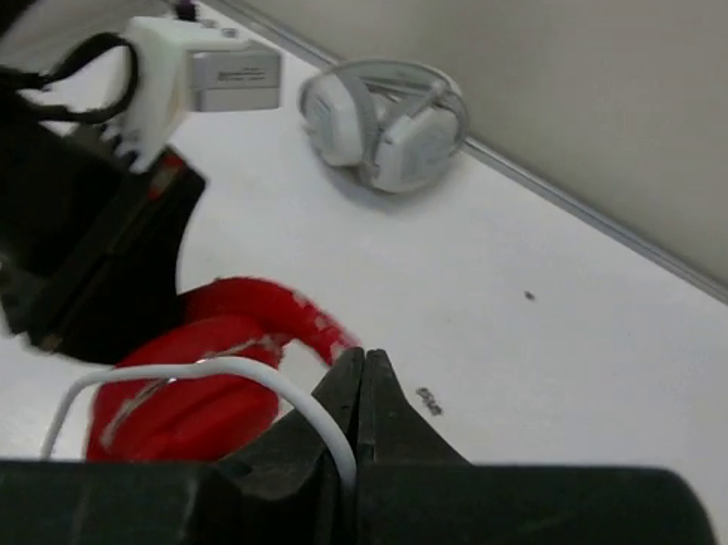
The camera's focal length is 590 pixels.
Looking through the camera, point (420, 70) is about 687 mm away.
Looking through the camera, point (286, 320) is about 279 mm away.
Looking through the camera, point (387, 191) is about 641 mm away.
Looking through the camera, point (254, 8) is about 828 mm away.
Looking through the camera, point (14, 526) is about 32 mm away.
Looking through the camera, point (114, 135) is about 249 mm away.
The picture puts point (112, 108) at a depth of 243 mm.
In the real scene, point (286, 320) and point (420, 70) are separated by 493 mm, point to point.
